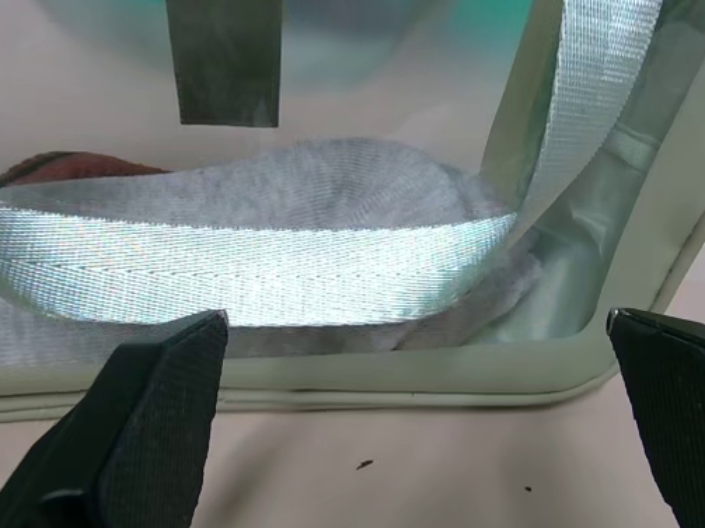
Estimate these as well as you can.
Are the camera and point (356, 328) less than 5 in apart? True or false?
False.
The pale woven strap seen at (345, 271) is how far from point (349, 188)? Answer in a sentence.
As the crow flies, point (349, 188) to the pale woven strap seen at (345, 271) is 1.0 in.
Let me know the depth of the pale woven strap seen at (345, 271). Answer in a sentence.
The camera is separated from the pale woven strap seen at (345, 271) by 5.8 in.
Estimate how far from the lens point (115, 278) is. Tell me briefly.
By my estimate, point (115, 278) is 5.6 in from the camera.
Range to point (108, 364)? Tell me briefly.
Point (108, 364) is at a depth of 2.9 in.
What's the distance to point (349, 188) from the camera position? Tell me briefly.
The distance between the lens and point (349, 188) is 6.1 in.
